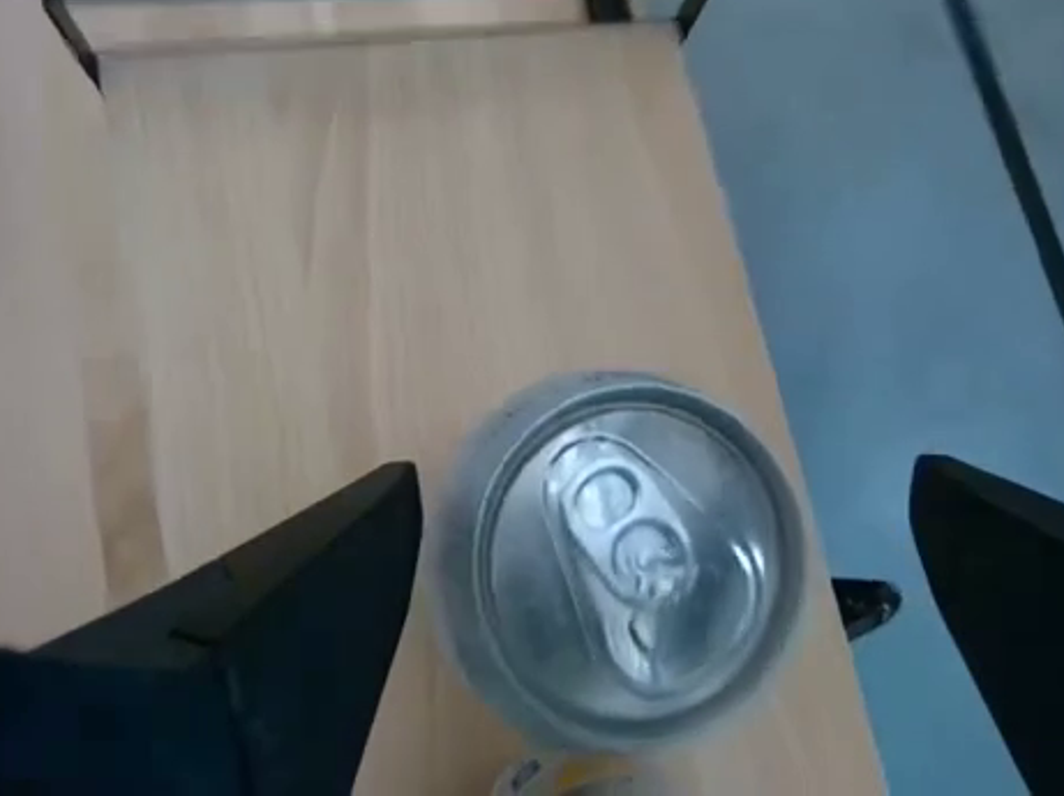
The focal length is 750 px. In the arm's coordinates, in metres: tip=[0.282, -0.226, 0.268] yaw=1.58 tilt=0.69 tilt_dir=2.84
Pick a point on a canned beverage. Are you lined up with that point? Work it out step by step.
Canned beverage: pixel (619, 543)
Where the gripper would land if lowered vertically: (649, 516)
Error right in the image ≈ -0.005 m
Error up in the image ≈ -0.005 m
Image right, in the arm's axes = (cos(yaw), sin(yaw)) = (cos(1.58), sin(1.58)) = (-0.009, 1.000)
Image up, in the arm's axes = (-sin(yaw), cos(yaw)) = (-1.000, -0.009)
Move = error right · image right + error up · image up = -0.005 · (-0.009, 1.000) + (-0.005) · (-1.000, -0.009) = (0.005, -0.005) m
Target = tip + move = (0.282, -0.226) + (0.005, -0.005) = (0.287, -0.231) m
Length of the move = √(0.005² + (-0.005)²) = 0.007 m
Lined up (within 0.02 m)? 0.007 < 0.02, so yes
